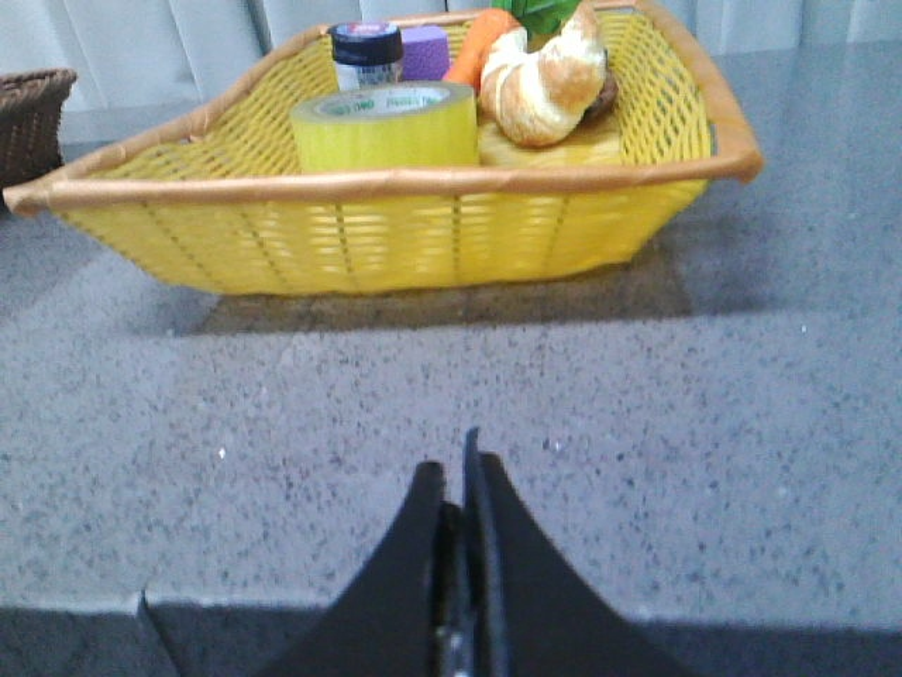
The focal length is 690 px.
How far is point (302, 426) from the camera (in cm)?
25.1
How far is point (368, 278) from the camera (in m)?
0.303
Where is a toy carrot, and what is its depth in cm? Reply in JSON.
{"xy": [493, 24], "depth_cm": 52.3}
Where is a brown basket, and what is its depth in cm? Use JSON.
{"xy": [33, 98], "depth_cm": 52.7}
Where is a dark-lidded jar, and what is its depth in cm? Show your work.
Pixel: (368, 48)
Edges: (333, 59), (402, 48)
Size in pixels = √((402 - 333)² + (59 - 48)²) = 70 px
Actual size ≈ 4.7 cm
Distance from the camera = focal length × actual size / size in pixels = 690 × 4.7 / 70 = 46.3 cm
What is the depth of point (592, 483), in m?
0.213
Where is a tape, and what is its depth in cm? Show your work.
Pixel: (405, 123)
Edges: (294, 130), (475, 121)
Size in pixels = √((475 - 294)² + (130 - 121)²) = 181 px
Actual size ≈ 10.4 cm
Distance from the camera = focal length × actual size / size in pixels = 690 × 10.4 / 181 = 39.6 cm
